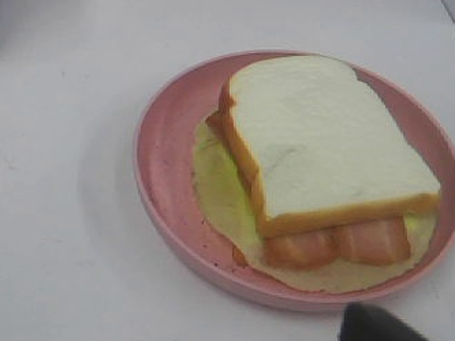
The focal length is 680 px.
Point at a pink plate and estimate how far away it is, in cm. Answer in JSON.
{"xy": [164, 135], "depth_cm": 46.7}
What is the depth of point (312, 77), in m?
0.455
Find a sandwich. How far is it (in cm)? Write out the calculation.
Location: (310, 176)
Edges: (233, 73), (379, 281)
Size in pixels = √((379 − 233)² + (281 − 73)²) = 254 px
Physical size ≈ 16.0 cm
Depth = focal length × physical size / size in pixels = 680 × 16.0 / 254 = 42.8 cm
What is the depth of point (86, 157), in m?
0.471
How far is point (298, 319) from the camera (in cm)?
39.6
